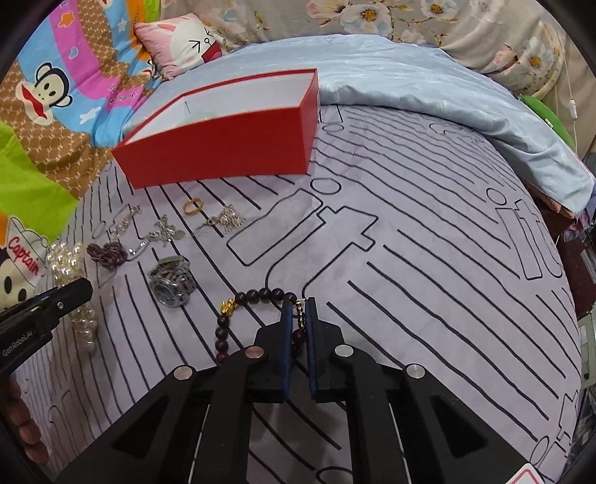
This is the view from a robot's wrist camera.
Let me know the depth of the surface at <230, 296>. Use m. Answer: about 0.145 meters
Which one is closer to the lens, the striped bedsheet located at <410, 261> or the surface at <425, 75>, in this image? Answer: the striped bedsheet located at <410, 261>
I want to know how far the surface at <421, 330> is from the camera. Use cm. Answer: about 11.6 centimeters
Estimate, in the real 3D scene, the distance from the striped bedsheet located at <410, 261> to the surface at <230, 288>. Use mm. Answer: about 121 millimeters
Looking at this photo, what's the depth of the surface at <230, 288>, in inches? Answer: about 5.8 inches
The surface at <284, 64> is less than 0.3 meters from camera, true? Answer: no
